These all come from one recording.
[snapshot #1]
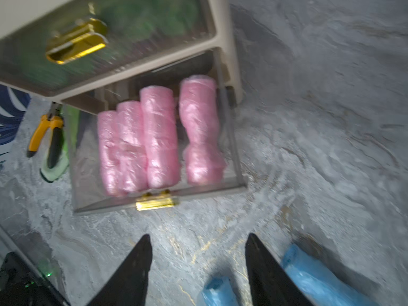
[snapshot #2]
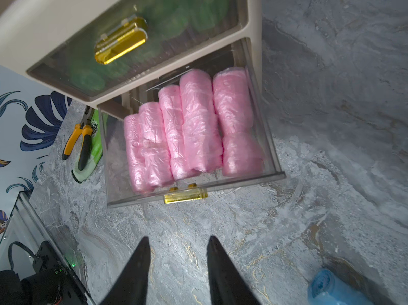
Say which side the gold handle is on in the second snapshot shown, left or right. left
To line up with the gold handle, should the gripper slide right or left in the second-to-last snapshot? left
